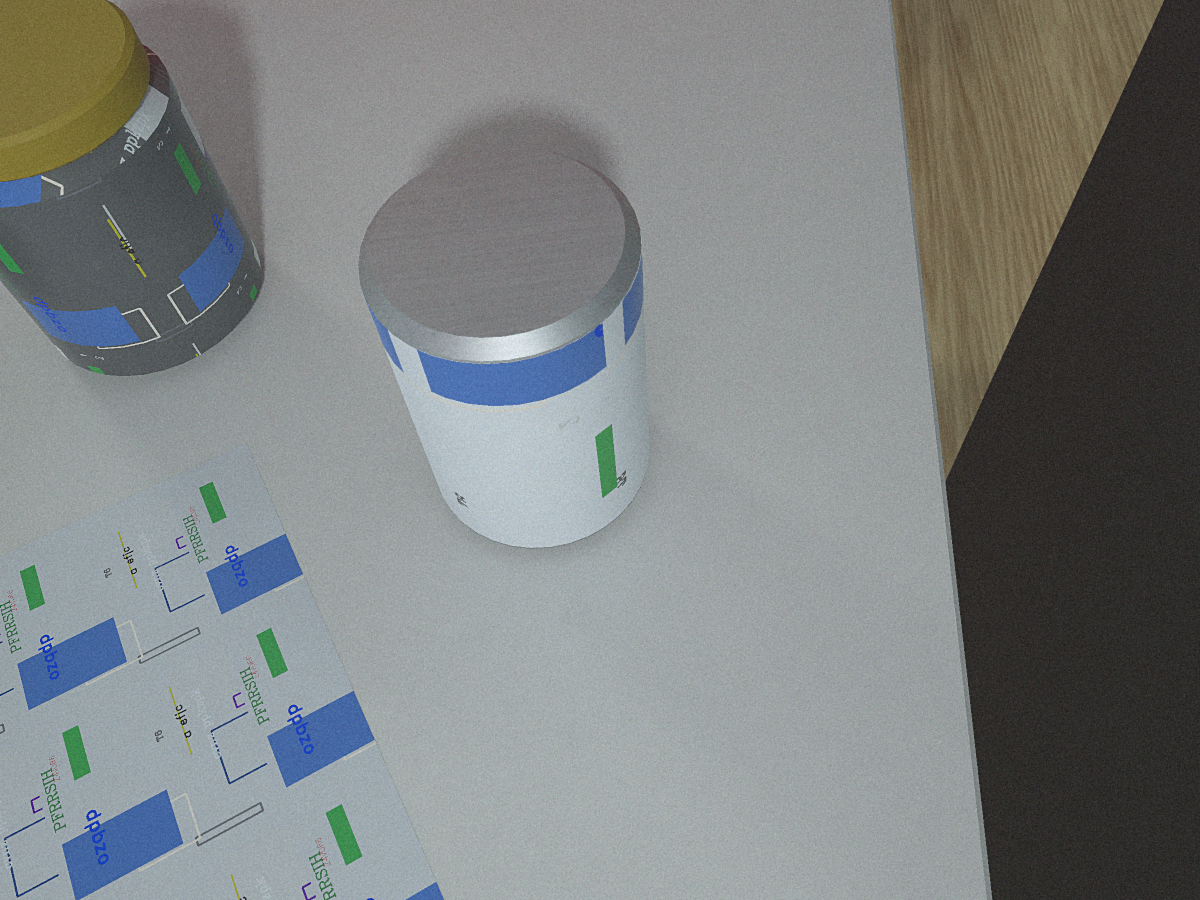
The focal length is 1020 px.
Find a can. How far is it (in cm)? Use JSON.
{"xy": [517, 339], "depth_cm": 24.5}
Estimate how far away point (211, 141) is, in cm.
45.3
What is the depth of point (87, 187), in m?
0.309
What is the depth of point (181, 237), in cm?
34.5
